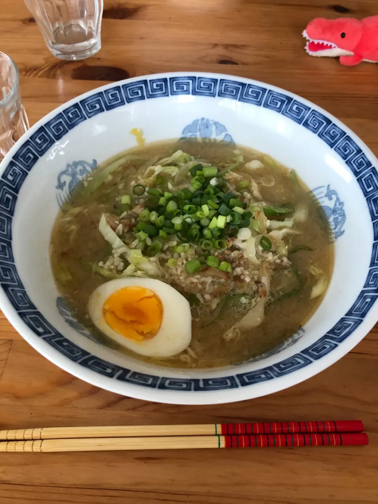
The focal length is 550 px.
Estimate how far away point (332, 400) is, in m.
0.284
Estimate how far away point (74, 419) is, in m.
0.277
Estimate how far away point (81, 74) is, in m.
0.417
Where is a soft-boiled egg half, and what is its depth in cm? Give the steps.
Location: (142, 315)
Edge pixels: (90, 296), (191, 334)
Apparent span = √((191 − 90)² + (334 − 296)²) = 108 px
Physical span ≈ 5.9 cm
Depth = focal length × physical span / apparent span = 550 × 5.9 / 108 = 30.0 cm
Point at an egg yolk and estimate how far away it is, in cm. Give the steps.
Location: (133, 313)
Edge pixels: (104, 303), (160, 321)
Apparent span = √((160 − 104)² + (321 − 303)²) = 59 px
Physical span ≈ 3.2 cm
Depth = focal length × physical span / apparent span = 550 × 3.2 / 59 = 29.8 cm
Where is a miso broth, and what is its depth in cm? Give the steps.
Location: (199, 245)
Edge pixels: (60, 212), (330, 275)
Apparent span = √((330 − 60)² + (275 − 212)²) = 277 px
Physical span ≈ 16.7 cm
Depth = focal length × physical span / apparent span = 550 × 16.7 / 277 = 33.2 cm
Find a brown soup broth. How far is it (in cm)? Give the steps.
Location: (205, 334)
Edge pixels: (52, 231), (328, 277)
Apparent span = √((328 − 52)² + (277 − 231)²) = 280 px
Physical span ≈ 16.8 cm
Depth = focal length × physical span / apparent span = 550 × 16.8 / 280 = 33.0 cm
